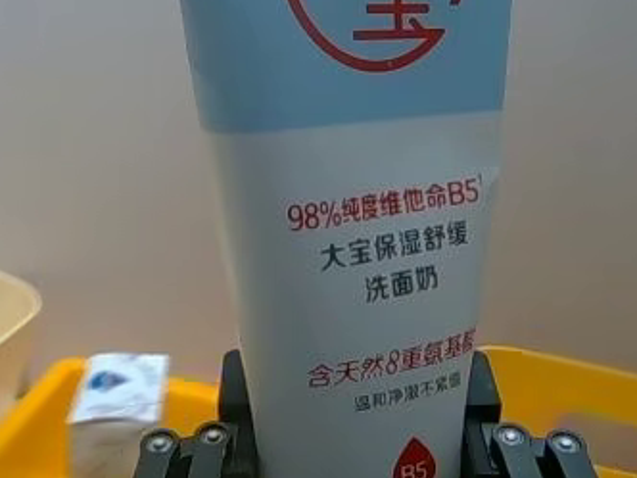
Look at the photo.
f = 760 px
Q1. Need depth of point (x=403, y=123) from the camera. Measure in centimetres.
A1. 14.0 centimetres

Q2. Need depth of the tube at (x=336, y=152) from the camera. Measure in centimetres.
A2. 13.8 centimetres

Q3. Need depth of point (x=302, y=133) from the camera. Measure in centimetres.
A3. 13.6 centimetres

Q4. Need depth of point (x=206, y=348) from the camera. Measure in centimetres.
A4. 47.4 centimetres

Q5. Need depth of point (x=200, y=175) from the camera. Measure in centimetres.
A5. 44.6 centimetres

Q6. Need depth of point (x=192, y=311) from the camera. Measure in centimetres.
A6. 46.8 centimetres

